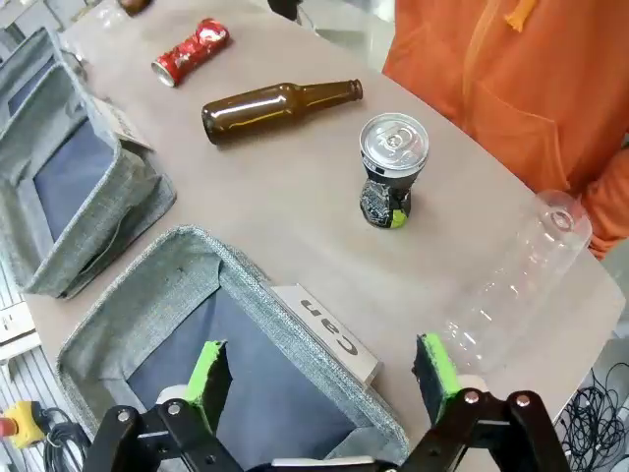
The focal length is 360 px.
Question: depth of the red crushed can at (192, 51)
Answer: Approx. 45.7 cm

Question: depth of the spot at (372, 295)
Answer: Approx. 35.1 cm

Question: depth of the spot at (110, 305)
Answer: Approx. 29.8 cm

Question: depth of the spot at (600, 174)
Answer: Approx. 30.6 cm

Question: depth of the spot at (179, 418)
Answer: Approx. 8.7 cm

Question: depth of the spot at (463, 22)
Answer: Approx. 29.5 cm

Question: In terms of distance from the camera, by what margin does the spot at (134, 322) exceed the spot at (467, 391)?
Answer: Approx. 24.7 cm

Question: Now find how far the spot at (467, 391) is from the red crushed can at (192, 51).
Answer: Approx. 54.2 cm

